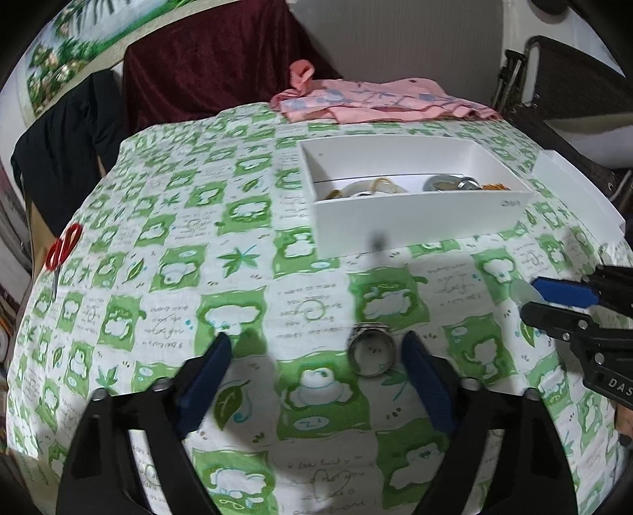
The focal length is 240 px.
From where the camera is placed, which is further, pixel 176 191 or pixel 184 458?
pixel 176 191

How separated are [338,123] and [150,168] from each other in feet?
1.001

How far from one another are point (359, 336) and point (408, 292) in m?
0.047

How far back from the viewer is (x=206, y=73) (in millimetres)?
367

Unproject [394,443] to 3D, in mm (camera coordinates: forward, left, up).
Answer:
(88, -35, -80)

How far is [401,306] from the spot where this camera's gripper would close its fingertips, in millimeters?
51

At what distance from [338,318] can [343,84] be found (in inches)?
25.97

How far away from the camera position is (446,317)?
12.6cm

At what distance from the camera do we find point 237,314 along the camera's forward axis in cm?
13.6

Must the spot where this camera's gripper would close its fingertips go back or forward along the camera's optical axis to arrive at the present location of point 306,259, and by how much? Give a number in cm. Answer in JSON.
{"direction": "forward", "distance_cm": 3.0}

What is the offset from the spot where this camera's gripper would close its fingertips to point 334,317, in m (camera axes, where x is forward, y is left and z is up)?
(0.003, -0.010, 0.008)

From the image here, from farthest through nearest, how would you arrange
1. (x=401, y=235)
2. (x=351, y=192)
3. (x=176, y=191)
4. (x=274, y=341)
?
1. (x=176, y=191)
2. (x=351, y=192)
3. (x=401, y=235)
4. (x=274, y=341)

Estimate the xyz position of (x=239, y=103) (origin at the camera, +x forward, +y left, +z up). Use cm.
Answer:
(43.6, 17.8, 37.3)

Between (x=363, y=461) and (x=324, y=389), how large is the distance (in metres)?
0.042

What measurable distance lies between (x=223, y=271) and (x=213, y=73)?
0.515 meters

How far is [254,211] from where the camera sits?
0.635 ft

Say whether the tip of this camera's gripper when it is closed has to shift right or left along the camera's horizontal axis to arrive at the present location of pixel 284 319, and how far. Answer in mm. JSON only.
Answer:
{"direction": "left", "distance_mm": 19}

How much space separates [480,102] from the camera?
596 millimetres

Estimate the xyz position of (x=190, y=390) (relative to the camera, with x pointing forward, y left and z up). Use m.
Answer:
(0.065, 0.042, -0.040)

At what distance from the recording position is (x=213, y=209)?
20.3 cm

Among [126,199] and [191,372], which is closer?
[191,372]

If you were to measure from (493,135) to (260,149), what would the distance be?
42.6 centimetres

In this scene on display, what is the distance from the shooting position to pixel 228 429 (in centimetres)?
9.5

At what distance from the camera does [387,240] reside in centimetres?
15.5

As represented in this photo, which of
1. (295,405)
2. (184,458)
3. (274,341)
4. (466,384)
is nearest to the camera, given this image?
(184,458)

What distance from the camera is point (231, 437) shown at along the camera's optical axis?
0.304 feet

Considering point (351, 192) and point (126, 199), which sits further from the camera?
point (126, 199)
